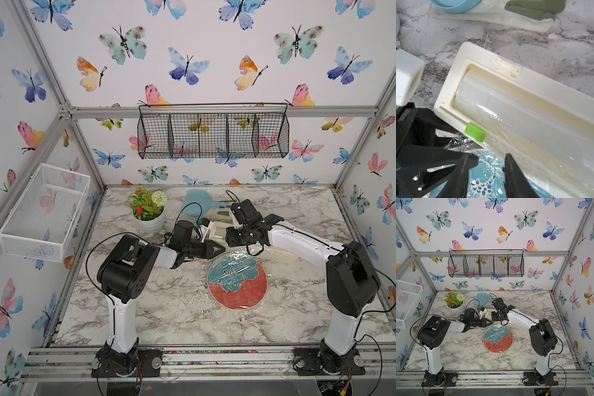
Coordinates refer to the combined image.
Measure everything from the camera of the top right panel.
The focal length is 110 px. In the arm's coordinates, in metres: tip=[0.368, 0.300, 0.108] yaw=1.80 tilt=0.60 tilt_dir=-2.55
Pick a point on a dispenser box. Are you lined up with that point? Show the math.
Dispenser box: pixel (539, 80)
Where the gripper would land if it went straight down: (497, 135)
Offset right in the picture ≈ 0.050 m
Offset up in the picture ≈ 0.067 m
Picture right, in the arm's axes = (cos(yaw), sin(yaw)) = (cos(1.80), sin(1.80)) = (-0.227, 0.974)
Picture up, in the arm's axes = (-sin(yaw), cos(yaw)) = (-0.974, -0.227)
Move = offset right × picture right + offset up × picture up = 0.050 × (-0.227, 0.974) + 0.067 × (-0.974, -0.227) = (-0.077, 0.033) m
Target = tip + move = (0.368, 0.300) + (-0.077, 0.033) = (0.291, 0.333) m
Length of the move = √((-0.077)² + 0.033²) = 0.084 m
Lined up (within 0.02 m)? 0.084 ≥ 0.02, so no
